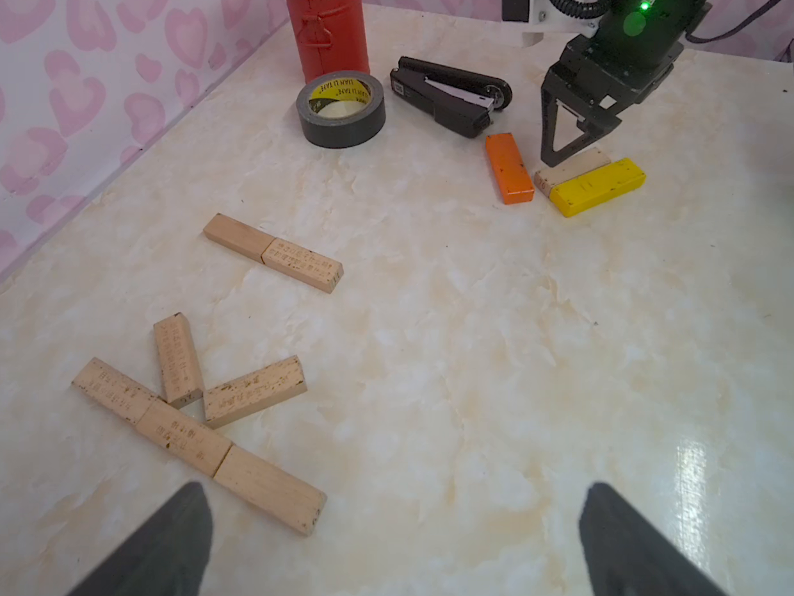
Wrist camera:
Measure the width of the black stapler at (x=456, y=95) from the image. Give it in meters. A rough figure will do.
It measures about 0.07 meters.
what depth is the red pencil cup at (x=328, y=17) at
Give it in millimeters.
I'd estimate 493 millimeters.
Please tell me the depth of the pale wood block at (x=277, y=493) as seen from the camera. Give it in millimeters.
287 millimeters, roughly.
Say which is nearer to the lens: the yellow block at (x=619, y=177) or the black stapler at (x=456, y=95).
The yellow block sits closer.
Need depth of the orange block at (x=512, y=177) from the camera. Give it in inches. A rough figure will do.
I'd estimate 17 inches.
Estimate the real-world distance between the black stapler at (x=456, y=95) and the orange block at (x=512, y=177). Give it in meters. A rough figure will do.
The distance is about 0.13 meters.
